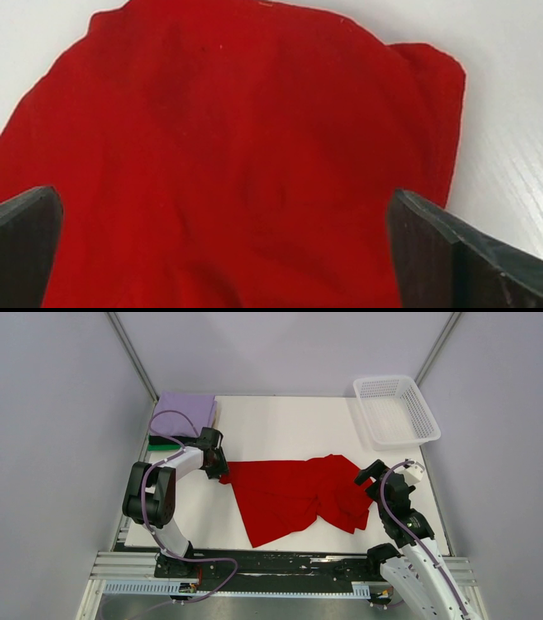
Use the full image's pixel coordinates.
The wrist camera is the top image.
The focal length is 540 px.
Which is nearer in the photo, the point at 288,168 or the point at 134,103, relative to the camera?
the point at 288,168

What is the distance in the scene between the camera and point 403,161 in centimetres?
26.4

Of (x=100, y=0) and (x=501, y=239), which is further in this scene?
(x=100, y=0)

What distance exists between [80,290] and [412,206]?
0.886 feet

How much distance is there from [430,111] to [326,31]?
6.6 cm

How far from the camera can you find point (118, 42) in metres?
0.328

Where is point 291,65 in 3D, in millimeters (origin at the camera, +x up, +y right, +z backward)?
(46, 10, -281)

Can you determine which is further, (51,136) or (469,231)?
(51,136)

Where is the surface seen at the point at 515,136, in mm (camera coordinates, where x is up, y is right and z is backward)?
(9, 117, -268)

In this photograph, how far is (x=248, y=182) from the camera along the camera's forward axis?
11.27 inches

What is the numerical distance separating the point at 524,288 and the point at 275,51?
21.9 cm

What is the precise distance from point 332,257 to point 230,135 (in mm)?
82

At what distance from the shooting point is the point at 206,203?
0.965 ft

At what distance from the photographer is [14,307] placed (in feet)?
0.390

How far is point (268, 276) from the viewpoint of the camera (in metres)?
0.287

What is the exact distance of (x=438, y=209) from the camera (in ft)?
0.410

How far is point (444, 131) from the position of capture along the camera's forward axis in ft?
0.858
